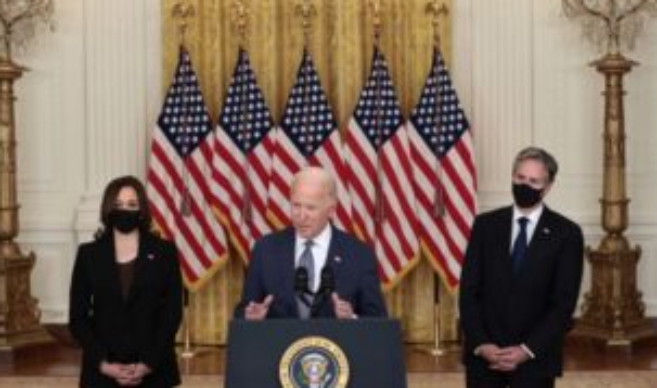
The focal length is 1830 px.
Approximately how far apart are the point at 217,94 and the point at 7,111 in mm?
1593

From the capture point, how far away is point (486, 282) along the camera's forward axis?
7.46 metres

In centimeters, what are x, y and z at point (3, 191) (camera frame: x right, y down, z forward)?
(-235, -1, 1328)

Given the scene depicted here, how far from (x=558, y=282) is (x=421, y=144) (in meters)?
6.12

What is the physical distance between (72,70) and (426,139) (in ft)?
8.93

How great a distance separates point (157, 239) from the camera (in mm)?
7286

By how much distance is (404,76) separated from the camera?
13.8 metres

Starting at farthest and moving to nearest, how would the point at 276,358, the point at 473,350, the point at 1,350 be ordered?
1. the point at 1,350
2. the point at 473,350
3. the point at 276,358

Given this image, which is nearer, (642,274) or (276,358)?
(276,358)

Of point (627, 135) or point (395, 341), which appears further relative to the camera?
point (627, 135)

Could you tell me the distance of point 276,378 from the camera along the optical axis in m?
5.69

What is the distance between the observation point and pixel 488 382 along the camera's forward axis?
744 cm

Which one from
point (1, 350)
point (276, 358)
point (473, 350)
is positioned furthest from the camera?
point (1, 350)

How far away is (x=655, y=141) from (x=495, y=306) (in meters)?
6.81

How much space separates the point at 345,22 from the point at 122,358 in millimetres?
6865

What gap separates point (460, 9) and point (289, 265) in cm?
768

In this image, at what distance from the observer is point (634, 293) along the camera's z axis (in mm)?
13495

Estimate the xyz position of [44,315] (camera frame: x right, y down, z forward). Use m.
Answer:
(-2.15, 0.92, 13.87)

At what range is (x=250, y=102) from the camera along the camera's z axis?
1354 centimetres

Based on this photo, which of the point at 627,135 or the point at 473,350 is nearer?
the point at 473,350

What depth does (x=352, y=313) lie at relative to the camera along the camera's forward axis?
6149 millimetres

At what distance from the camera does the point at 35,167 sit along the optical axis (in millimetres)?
13923

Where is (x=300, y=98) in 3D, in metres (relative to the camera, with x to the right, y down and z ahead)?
(-0.21, -0.70, 13.54)
